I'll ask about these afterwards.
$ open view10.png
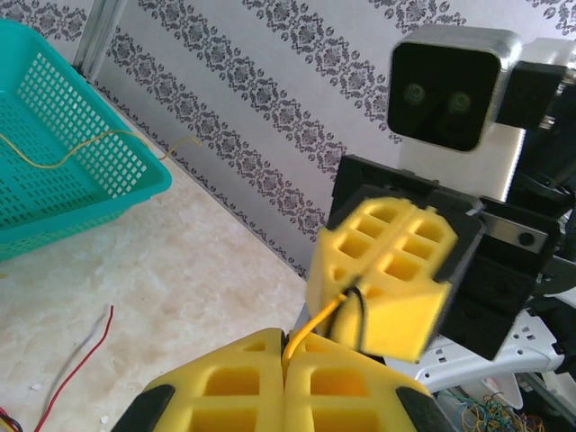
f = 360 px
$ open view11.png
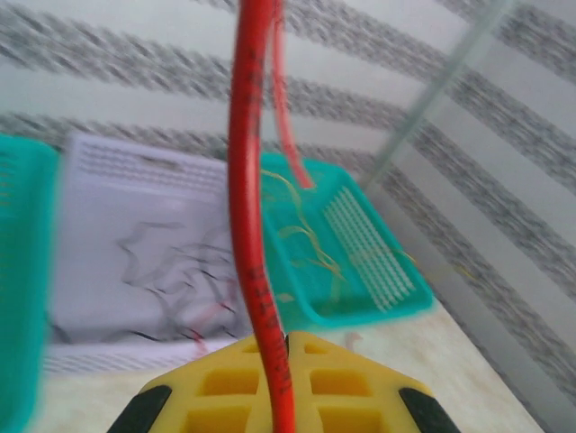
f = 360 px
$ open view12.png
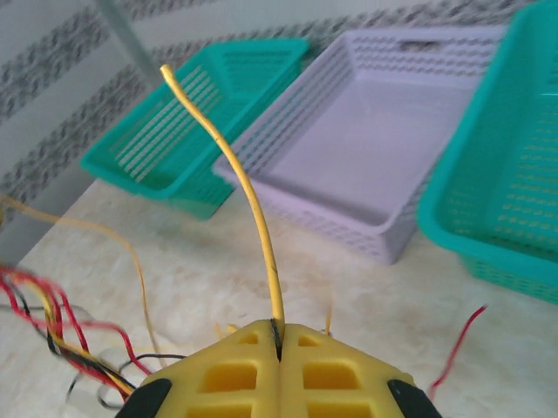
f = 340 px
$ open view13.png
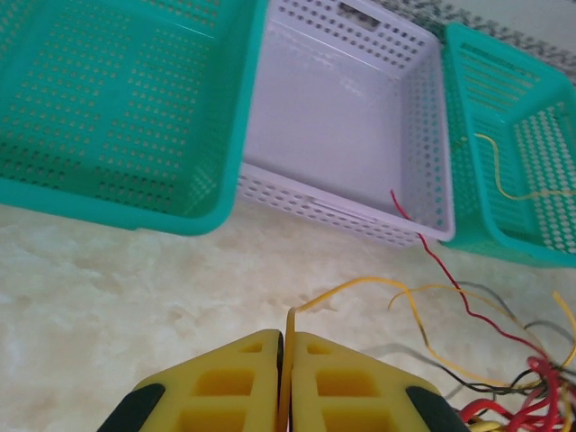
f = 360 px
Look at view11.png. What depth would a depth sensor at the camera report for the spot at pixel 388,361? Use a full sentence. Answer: The z-distance from the camera to the spot at pixel 388,361 is 571 mm.
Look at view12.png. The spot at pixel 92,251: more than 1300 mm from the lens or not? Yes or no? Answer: no
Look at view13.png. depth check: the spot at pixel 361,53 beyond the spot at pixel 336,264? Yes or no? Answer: yes
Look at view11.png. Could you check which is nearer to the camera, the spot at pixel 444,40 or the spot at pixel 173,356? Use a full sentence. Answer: The spot at pixel 444,40 and the spot at pixel 173,356 differ in depth, and the closer of them is the spot at pixel 173,356.
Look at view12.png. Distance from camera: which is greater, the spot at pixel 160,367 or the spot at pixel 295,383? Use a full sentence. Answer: As for the spot at pixel 160,367 and the spot at pixel 295,383, the farther away is the spot at pixel 160,367.
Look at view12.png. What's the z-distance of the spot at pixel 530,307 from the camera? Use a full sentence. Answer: Measured from the camera, the spot at pixel 530,307 is 294 mm away.
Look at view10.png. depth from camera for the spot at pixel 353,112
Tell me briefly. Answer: The depth of the spot at pixel 353,112 is 642 mm.
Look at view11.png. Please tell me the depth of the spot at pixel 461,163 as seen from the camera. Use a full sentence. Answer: The spot at pixel 461,163 lies at roughly 774 mm from the camera.
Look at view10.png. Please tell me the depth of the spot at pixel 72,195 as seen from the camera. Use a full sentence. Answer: From the lens, the spot at pixel 72,195 is about 508 mm away.
